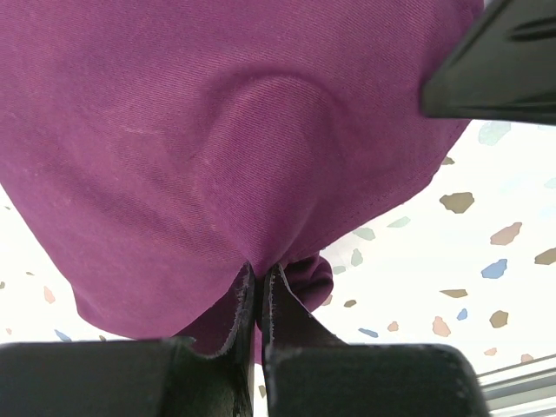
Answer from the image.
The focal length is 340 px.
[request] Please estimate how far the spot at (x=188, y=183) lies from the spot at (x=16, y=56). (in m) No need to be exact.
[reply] Just about 0.10 metres.
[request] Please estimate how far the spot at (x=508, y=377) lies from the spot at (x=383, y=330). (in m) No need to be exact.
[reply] Just about 0.10 metres.
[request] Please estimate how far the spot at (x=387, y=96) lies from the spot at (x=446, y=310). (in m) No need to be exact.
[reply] Just about 0.18 metres.
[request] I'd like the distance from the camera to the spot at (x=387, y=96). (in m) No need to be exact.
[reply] It's 0.13 metres away.
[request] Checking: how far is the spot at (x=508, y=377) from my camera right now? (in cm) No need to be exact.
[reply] 26 centimetres or so.
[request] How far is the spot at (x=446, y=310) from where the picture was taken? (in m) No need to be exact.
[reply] Its depth is about 0.24 metres.
